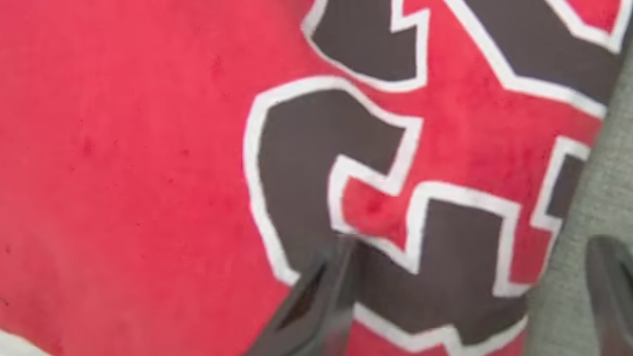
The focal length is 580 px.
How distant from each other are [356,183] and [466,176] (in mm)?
21

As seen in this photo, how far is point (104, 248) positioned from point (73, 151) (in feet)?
0.077

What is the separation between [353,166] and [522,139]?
0.032m

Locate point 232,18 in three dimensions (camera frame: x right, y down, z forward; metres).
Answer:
(-0.015, -0.031, 0.119)

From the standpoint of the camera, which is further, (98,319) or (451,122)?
(98,319)

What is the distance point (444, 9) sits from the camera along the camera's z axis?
10.9 cm

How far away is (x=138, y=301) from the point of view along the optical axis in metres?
0.144

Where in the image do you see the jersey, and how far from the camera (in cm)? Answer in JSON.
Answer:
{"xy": [69, 97], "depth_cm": 14.7}

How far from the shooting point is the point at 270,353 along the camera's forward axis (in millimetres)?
80

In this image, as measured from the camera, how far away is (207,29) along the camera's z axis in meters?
0.120

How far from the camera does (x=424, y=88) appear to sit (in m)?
0.109

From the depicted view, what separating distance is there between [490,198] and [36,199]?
114mm

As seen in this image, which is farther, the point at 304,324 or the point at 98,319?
the point at 98,319

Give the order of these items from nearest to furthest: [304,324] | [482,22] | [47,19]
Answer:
[304,324], [482,22], [47,19]

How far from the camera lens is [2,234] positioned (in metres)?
0.167

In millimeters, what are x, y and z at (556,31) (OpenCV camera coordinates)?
(44, -28, 99)

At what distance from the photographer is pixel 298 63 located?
4.49 inches

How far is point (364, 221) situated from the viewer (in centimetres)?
10.7
